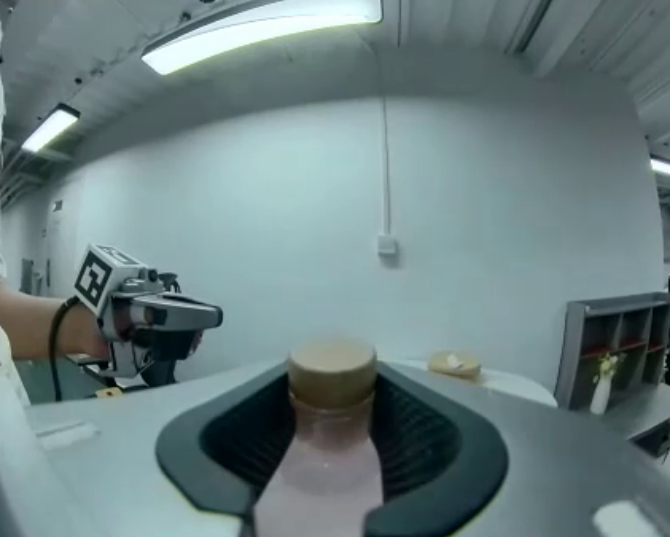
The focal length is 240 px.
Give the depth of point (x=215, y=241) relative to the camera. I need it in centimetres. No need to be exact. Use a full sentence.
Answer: From the lens, point (x=215, y=241) is about 138 centimetres away.
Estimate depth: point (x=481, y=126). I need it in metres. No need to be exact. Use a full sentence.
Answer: The camera is separated from point (x=481, y=126) by 1.08 metres.
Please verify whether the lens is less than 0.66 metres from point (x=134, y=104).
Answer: no
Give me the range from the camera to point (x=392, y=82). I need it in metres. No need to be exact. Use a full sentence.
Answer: The range from the camera to point (x=392, y=82) is 1.16 metres.
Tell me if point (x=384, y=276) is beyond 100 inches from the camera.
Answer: no
